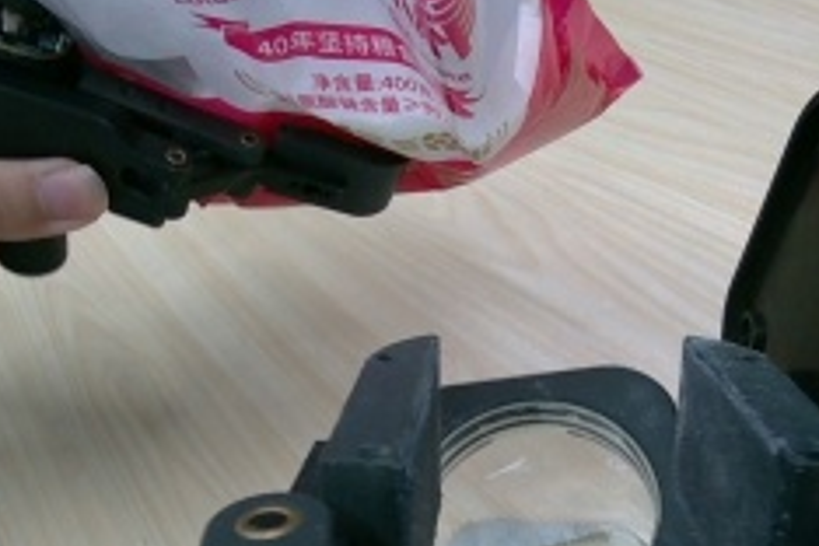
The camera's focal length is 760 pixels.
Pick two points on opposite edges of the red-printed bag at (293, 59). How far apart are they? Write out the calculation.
Actual size ~ 14.8 cm
Endpoints: (92, 59), (628, 59)
Size in pixels = 628 - 92 = 536 px
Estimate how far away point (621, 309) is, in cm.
31.8
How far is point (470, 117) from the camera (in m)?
0.174
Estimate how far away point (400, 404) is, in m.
0.086
